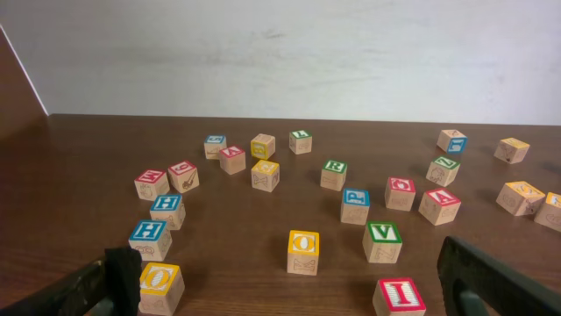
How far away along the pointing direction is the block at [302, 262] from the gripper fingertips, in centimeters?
Close to 13.6 cm.

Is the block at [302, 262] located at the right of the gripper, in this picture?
yes

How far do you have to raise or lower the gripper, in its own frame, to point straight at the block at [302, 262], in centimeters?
Move 14.2 cm down.

